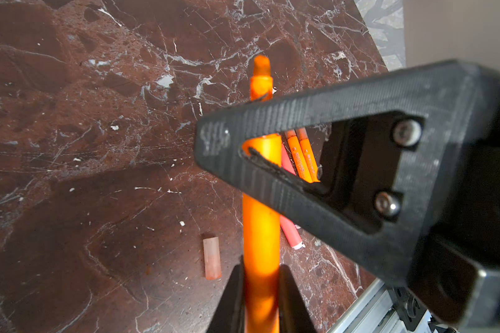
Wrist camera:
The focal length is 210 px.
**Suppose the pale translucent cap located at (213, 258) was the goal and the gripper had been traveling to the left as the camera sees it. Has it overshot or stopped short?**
Stopped short.

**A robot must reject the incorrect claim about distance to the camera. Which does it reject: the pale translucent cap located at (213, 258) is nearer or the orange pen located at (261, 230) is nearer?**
The pale translucent cap is nearer.

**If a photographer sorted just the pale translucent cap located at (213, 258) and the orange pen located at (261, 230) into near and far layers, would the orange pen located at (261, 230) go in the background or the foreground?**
The foreground.

